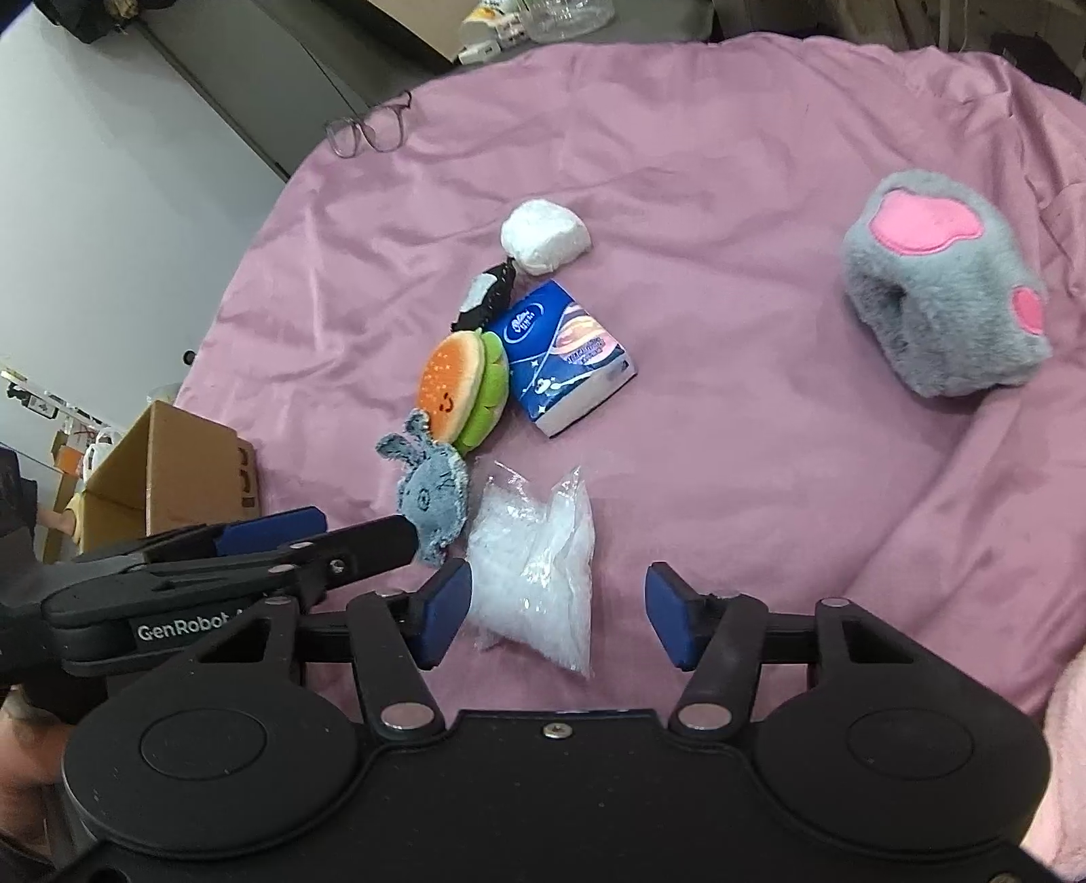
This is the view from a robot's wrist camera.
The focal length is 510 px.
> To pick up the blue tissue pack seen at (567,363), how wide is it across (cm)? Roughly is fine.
I'd estimate 5 centimeters.
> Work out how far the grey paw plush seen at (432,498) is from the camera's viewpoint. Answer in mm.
Looks like 219 millimeters.
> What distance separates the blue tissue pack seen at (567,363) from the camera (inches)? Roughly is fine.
The depth is 9 inches.
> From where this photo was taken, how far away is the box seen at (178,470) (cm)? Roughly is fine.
That's 25 centimeters.
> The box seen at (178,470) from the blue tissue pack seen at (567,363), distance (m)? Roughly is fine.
Close to 0.25 meters.
